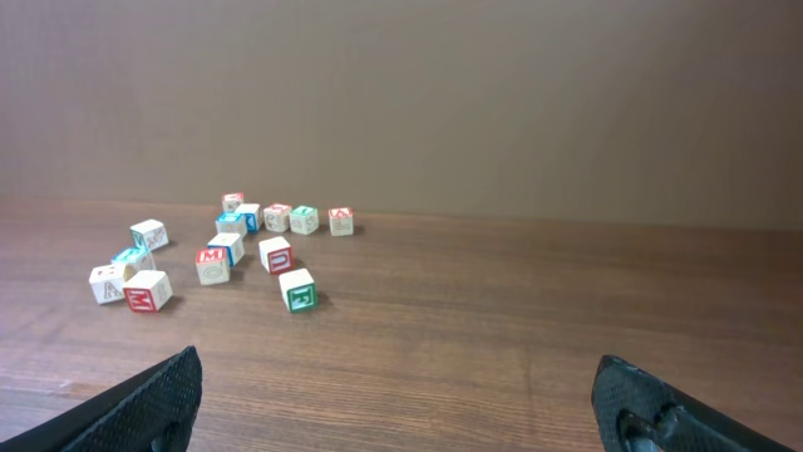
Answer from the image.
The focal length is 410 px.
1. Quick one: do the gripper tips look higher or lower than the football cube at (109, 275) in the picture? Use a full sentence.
The gripper tips are lower in the picture.
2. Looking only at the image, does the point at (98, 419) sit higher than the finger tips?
No.
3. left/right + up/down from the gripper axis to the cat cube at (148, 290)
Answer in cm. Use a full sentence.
It's 25.2 centimeters to the left and 15.7 centimeters down in the gripper's frame.
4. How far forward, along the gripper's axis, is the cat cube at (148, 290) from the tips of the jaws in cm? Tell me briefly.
26.8 centimeters or so.
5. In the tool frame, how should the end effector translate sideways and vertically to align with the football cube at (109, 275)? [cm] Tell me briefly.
Move 30.2 centimeters to the left and 15.1 centimeters down.
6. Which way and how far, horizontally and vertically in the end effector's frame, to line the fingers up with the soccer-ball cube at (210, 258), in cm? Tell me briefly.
Shift 21.4 centimeters to the left and 15.3 centimeters down.
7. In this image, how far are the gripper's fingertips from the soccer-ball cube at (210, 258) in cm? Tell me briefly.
The gap is 42.0 centimeters.
